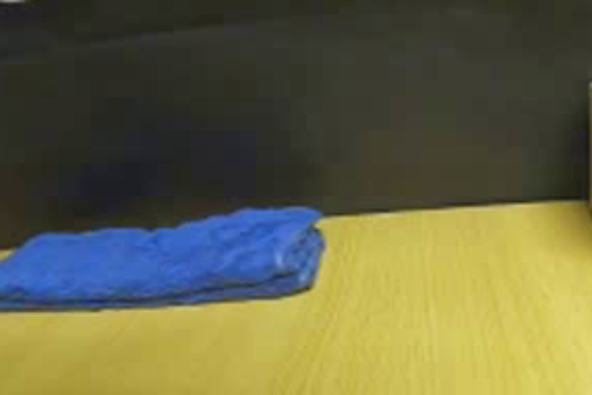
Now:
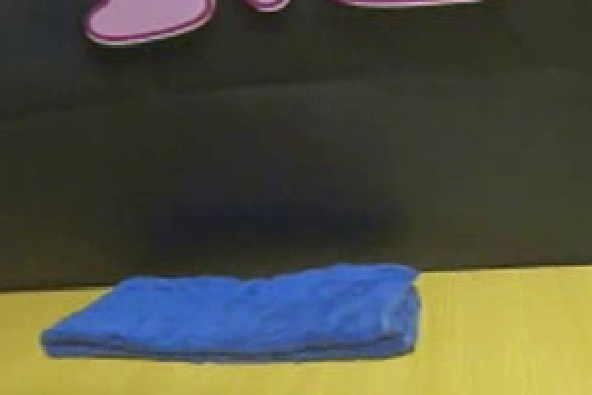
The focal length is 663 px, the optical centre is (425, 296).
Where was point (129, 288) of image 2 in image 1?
[35, 244]
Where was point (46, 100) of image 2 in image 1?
out of view
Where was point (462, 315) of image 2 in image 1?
[363, 252]
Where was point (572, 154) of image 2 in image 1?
[473, 93]
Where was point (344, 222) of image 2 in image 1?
[245, 170]
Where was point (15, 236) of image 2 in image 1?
out of view
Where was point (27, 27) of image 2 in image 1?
out of view
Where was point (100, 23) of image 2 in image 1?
out of view
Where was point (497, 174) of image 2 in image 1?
[397, 116]
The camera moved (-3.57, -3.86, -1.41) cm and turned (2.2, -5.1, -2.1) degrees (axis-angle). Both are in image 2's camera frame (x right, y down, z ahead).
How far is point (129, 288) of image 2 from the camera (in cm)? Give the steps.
In image 1: (35, 244)
Lens distortion: too large to triangulate
Depth by eye ≈ 68.0 cm
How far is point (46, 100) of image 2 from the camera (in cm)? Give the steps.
In image 1: out of view, so can't triangulate
Depth by eye ≈ 58.2 cm
